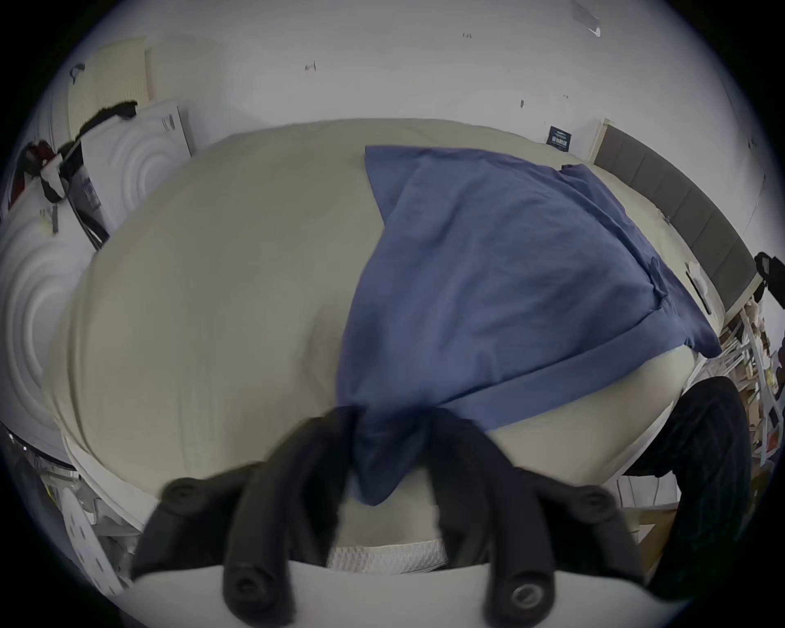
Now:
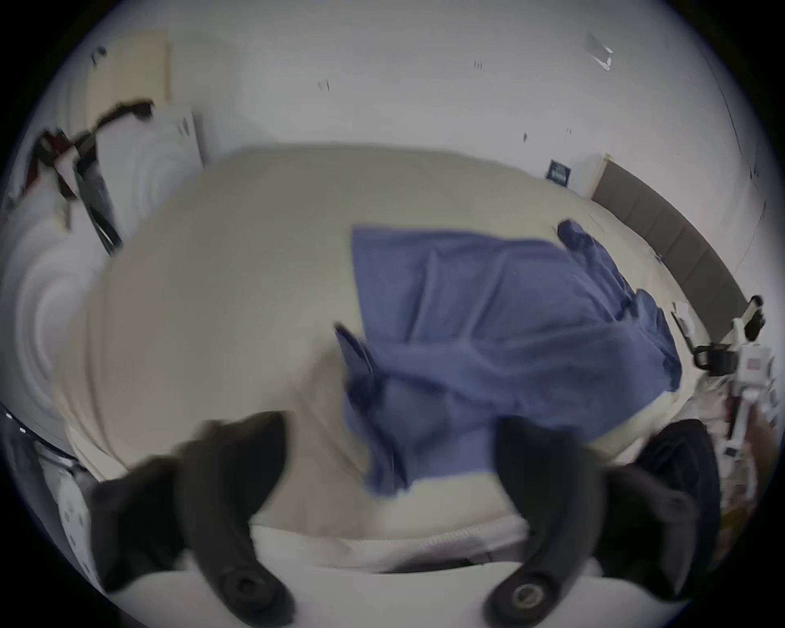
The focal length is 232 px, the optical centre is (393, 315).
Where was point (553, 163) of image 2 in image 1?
[553, 129]
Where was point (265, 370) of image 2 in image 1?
[258, 332]
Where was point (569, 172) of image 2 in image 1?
[569, 137]
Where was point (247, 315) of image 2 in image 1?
[237, 273]
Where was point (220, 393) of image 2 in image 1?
[203, 368]
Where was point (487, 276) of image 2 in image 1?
[514, 217]
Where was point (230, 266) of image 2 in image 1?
[220, 230]
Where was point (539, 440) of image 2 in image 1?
on the gripper
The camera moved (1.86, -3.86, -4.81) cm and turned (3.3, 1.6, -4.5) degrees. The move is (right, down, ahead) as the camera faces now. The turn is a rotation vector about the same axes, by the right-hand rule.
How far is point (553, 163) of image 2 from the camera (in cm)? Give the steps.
Same point in image 1: (553, 129)
Lens distortion: too large to triangulate
Depth by eye ≈ 91.3 cm
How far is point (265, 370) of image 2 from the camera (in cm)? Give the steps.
Same point in image 1: (258, 332)
Lens distortion: too large to triangulate
Depth by eye ≈ 19.4 cm
